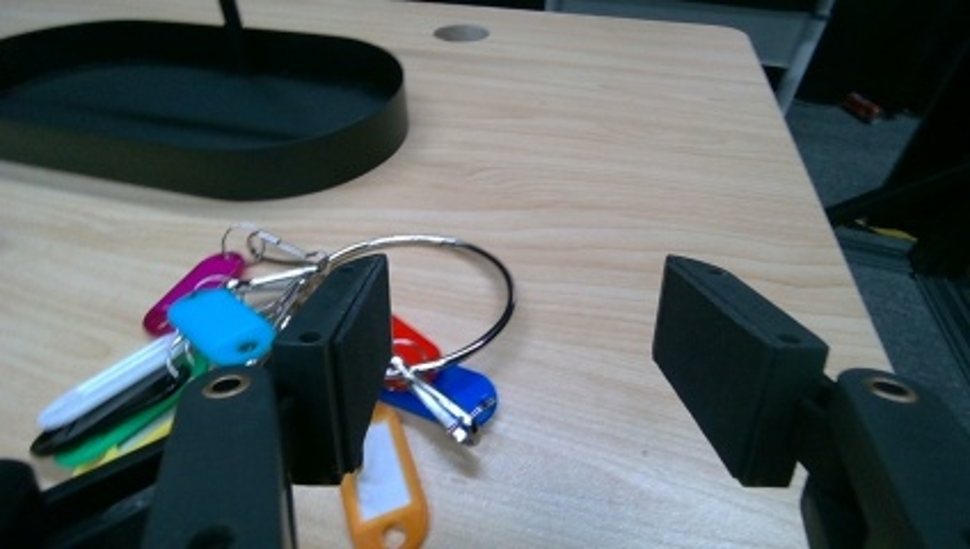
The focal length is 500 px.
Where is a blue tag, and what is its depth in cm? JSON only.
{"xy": [223, 328], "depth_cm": 16.4}
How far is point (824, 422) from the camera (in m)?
0.07
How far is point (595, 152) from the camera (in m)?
0.29
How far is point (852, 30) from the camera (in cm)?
164.7
